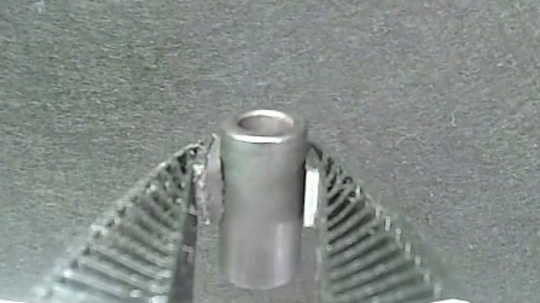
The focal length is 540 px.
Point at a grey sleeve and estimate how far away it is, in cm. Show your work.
Pixel: (263, 207)
Edge pixels: (264, 110), (264, 289)
Size in pixels = 289 - 110 = 179 px
True size ~ 4.2 cm
Depth = focal length * true size / size in pixels = 540 * 4.2 / 179 = 12.7 cm
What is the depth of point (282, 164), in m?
0.121
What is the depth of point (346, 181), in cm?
11.8
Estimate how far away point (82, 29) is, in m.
0.174
